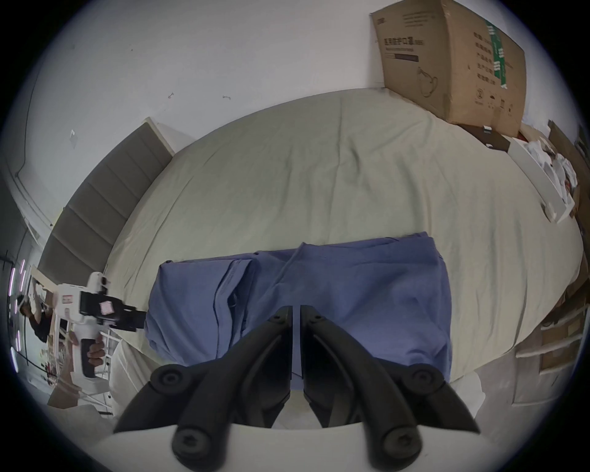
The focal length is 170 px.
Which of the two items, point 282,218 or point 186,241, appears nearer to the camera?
point 282,218

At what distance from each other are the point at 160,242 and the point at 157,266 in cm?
8.1

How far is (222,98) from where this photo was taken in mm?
780

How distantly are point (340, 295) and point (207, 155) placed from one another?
730mm

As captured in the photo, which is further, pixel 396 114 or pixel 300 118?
pixel 300 118

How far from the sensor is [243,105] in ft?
2.725

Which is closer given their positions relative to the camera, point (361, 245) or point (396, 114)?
point (361, 245)

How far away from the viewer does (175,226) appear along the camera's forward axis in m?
0.389

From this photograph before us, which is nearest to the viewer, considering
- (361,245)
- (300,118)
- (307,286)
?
(307,286)

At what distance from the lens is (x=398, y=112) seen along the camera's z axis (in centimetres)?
42.6

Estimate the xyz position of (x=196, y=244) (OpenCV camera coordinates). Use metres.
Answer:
(-0.198, 0.017, 0.317)

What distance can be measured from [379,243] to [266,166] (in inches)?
12.46

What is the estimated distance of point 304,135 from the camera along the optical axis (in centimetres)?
44.6

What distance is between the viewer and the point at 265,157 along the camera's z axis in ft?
1.411

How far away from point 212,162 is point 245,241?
0.437m

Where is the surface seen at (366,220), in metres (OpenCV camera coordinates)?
(0.103, -0.023, 0.237)

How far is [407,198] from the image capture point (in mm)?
236

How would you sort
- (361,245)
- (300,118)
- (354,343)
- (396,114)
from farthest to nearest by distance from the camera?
(300,118)
(396,114)
(361,245)
(354,343)

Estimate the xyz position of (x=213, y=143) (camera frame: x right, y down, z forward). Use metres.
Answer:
(-0.393, -0.448, 0.708)

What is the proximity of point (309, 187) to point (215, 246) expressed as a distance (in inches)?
7.99

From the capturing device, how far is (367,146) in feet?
1.113

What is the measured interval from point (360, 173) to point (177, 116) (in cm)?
125.2

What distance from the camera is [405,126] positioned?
14.17 inches
